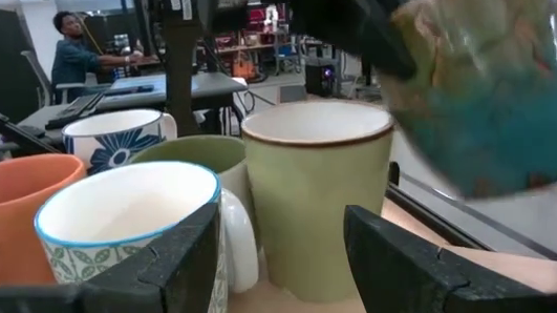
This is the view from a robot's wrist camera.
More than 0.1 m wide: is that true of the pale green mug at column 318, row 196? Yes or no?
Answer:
No
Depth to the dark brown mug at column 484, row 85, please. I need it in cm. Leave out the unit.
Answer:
16.9
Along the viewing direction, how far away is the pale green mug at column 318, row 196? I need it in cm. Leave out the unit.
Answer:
17.8
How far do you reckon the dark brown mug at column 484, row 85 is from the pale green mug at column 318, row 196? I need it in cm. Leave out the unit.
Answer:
10.0
